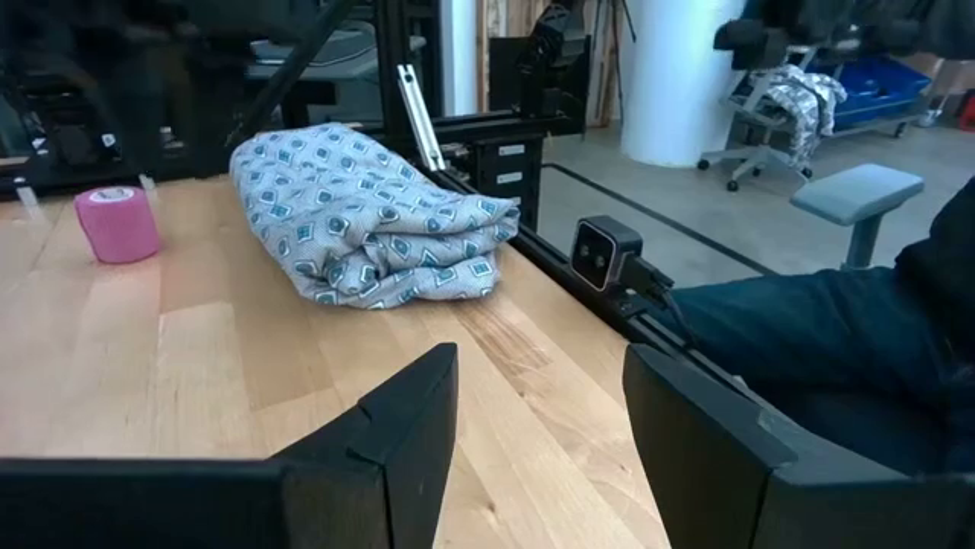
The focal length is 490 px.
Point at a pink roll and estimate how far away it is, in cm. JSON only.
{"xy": [118, 223], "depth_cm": 39.1}
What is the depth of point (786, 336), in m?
0.474
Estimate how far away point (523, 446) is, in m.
0.259
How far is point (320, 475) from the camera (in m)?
0.041
